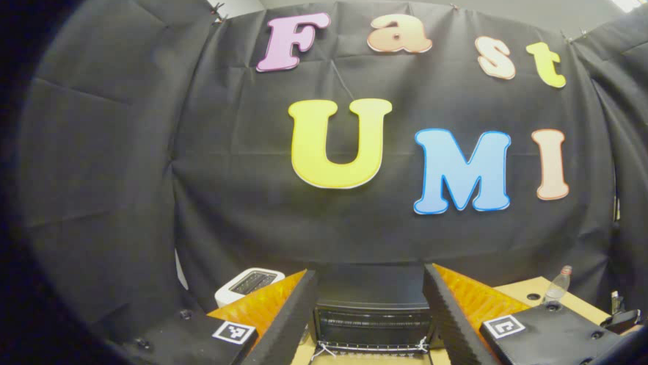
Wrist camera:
The additional distance from the camera to the spot at [377, 134], beyond the spot at [496, 306], is 65.4 centimeters.
The actual distance between the spot at [180, 53] and the spot at [377, 134] is close to 95.2 centimeters.
The distance between the lens and the spot at [425, 204] is 71.0 centimeters.
Comparing the spot at [441, 261] with the spot at [240, 163], the object at greater depth is the spot at [240, 163].
The image puts the spot at [491, 175] at a depth of 65.2 centimeters.
